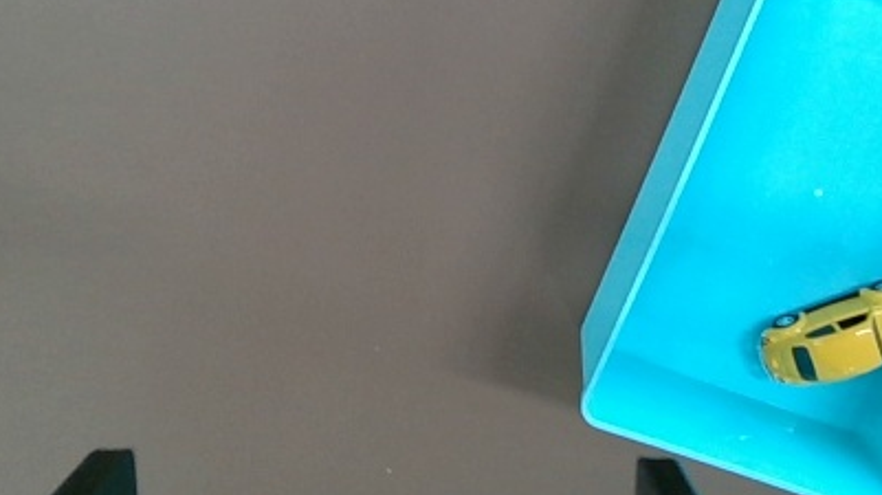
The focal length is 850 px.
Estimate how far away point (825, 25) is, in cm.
54.3
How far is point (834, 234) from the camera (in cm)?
57.4
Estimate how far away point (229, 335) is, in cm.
60.5
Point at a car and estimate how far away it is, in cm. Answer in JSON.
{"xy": [836, 339], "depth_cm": 54.7}
